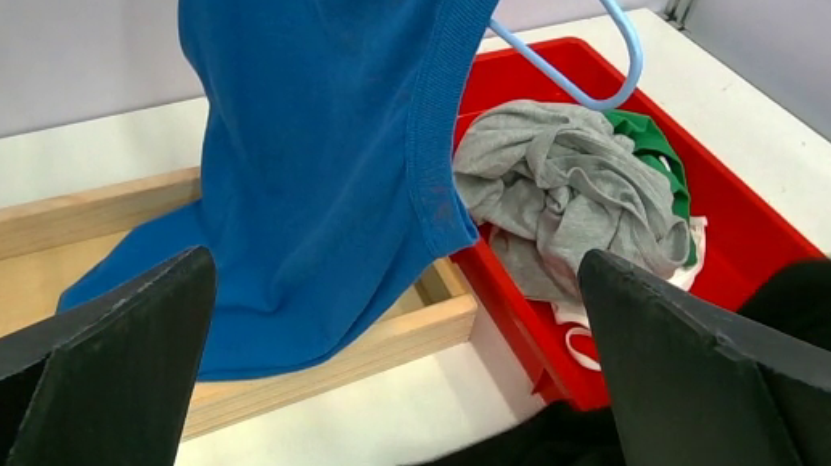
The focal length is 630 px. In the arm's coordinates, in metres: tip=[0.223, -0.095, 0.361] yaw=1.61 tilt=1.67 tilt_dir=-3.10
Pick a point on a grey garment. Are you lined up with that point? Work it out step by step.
Grey garment: at (545, 171)
Spot straight below the gripper: below the picture
Offset right in the picture ≈ 0.134 m
Offset up in the picture ≈ 0.293 m
Picture right, in the arm's axes = (cos(yaw), sin(yaw)) = (cos(1.61), sin(1.61)) = (-0.039, 0.999)
Picture up, in the arm's axes = (-sin(yaw), cos(yaw)) = (-0.999, -0.039)
Move = offset right · picture right + offset up · picture up = 0.134 · (-0.039, 0.999) + 0.293 · (-0.999, -0.039) = (-0.298, 0.122) m
New position = tip + move = (0.223, -0.095) + (-0.298, 0.122) = (-0.075, 0.027) m
Length of the move = √((-0.298)² + 0.122²) = 0.322 m
Lined up (within 0.02 m)? 0.322 ≥ 0.02, so no
